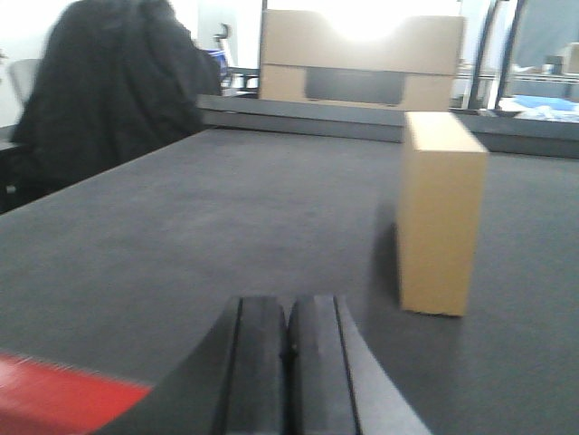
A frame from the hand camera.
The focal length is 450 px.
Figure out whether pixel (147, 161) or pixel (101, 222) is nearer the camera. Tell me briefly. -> Out of pixel (101, 222) and pixel (147, 161), closest to the camera is pixel (101, 222).
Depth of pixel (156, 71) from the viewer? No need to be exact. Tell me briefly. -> Pixel (156, 71) is at a depth of 139 cm.
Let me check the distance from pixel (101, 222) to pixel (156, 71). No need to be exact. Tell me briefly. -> The direct distance between pixel (101, 222) and pixel (156, 71) works out to 93 cm.
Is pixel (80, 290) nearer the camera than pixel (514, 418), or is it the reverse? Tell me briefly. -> Comparing pixel (80, 290) and pixel (514, 418), the smaller distance from the camera belongs to pixel (514, 418).
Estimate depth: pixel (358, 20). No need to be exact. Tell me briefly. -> Relative to the camera, pixel (358, 20) sits at a depth of 108 cm.
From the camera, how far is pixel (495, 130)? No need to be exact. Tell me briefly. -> From the lens, pixel (495, 130) is about 104 cm away.
